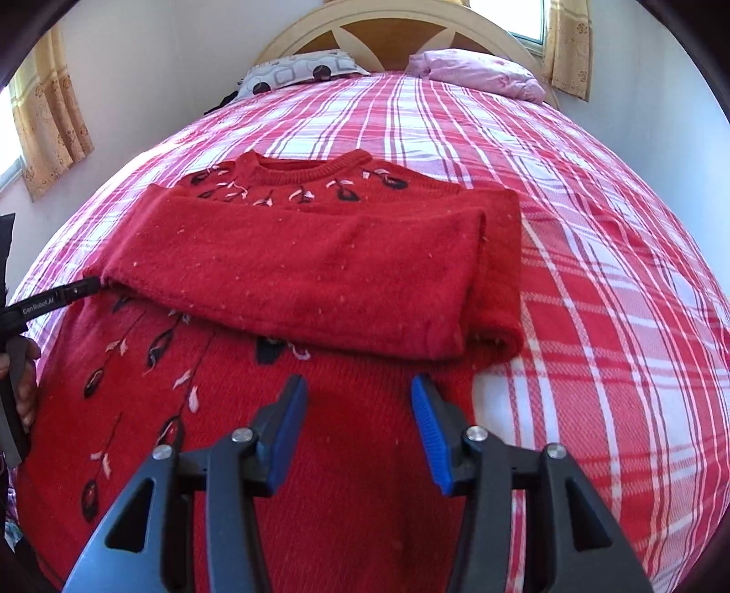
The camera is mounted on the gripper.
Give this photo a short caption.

Folding a garment on a bed

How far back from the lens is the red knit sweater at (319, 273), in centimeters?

about 15.5 cm

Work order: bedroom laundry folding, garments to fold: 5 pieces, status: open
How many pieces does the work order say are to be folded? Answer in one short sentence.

The work order says 5 pieces are to be folded.

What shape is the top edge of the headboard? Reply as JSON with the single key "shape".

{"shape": "arched"}

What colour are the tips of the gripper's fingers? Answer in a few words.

Blue

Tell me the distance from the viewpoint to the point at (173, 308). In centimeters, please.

about 15.9 cm

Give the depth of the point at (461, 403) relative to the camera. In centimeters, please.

about 11.0 cm

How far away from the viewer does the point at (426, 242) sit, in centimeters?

about 14.8 cm

